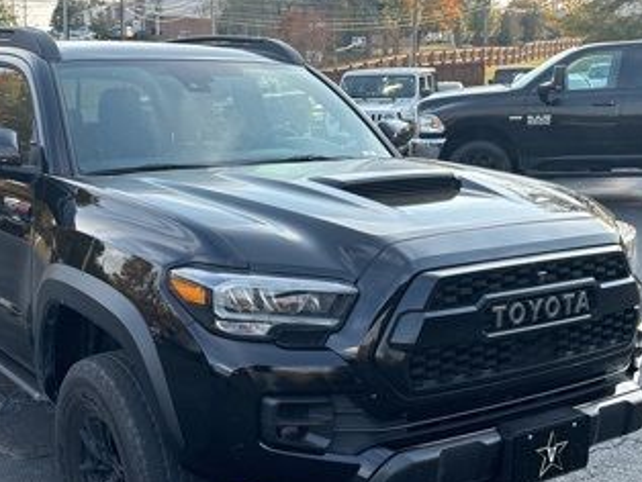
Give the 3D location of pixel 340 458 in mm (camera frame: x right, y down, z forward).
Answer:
(54, 616, 2603)

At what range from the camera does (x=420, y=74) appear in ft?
70.9

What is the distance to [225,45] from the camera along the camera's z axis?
473 centimetres

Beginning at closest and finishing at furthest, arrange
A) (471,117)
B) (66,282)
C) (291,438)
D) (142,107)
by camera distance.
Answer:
(291,438), (66,282), (142,107), (471,117)

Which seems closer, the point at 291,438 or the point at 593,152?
the point at 291,438

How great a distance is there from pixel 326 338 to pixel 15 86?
7.07 feet

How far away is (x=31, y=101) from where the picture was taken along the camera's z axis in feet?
12.5

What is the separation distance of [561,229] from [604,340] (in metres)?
0.41

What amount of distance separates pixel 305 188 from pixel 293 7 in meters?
67.1

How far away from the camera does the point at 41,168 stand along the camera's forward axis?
3.60 meters

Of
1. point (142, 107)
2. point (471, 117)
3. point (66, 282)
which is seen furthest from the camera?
point (471, 117)

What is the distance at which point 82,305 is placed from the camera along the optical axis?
3121mm

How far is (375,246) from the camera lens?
2.73 metres

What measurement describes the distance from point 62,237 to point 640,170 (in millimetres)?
9742

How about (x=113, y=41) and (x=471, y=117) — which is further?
(x=471, y=117)

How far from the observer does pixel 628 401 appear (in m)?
3.15

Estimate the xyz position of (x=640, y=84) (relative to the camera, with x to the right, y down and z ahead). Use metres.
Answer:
(3.84, -1.86, 11.61)

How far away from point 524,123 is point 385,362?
9539 mm

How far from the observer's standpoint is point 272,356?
103 inches

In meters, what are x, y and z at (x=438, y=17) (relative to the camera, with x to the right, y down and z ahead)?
(8.26, -15.78, 68.09)

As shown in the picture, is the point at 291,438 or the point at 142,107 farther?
the point at 142,107

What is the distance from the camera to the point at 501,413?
9.51 ft

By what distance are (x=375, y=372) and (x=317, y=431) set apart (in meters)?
0.23
